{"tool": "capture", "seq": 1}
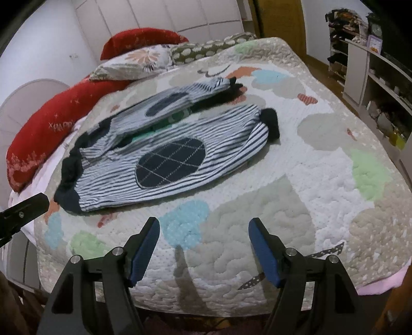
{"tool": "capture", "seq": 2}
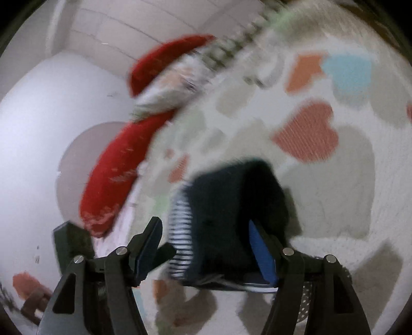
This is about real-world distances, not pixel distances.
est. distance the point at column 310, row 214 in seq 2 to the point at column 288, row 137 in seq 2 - 3.9 in
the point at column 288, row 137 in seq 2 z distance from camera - 6.7 in
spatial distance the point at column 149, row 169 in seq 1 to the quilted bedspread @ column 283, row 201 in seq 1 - 7.1 in
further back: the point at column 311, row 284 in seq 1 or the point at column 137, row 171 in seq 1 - the point at column 137, row 171 in seq 1
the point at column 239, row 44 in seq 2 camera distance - 15.6 in
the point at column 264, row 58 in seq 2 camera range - 11.4 in
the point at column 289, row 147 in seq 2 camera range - 6.5 in
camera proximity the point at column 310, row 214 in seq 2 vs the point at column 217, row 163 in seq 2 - the point at column 310, row 214 in seq 2
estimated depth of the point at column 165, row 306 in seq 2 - 8.0 in
